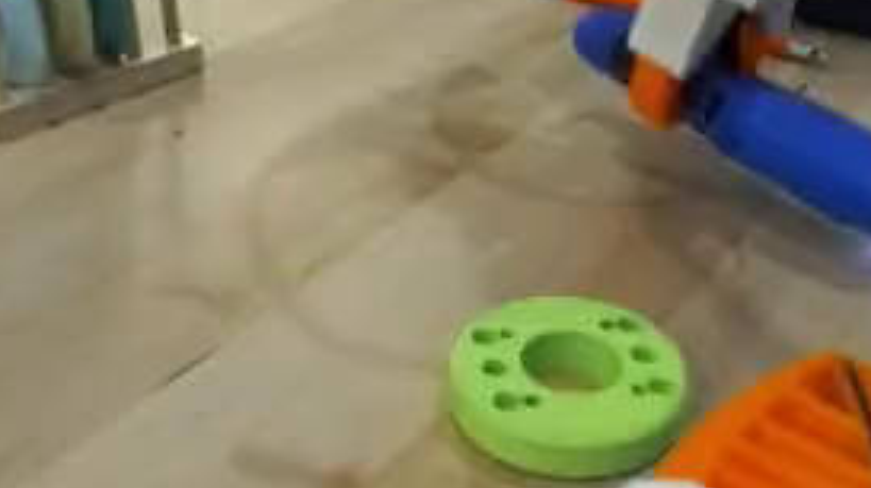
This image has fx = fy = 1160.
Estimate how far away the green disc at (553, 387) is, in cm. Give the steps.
Real span ≈ 8.6 cm
Endpoints: (451, 387), (687, 387)
Span in pixels = 687 - 451 = 236 px
Depth = focal length · real span / span in pixels = 1160 · 8.6 / 236 = 42.3 cm
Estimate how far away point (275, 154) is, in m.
0.57
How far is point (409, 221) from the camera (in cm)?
53.6
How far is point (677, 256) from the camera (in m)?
0.54
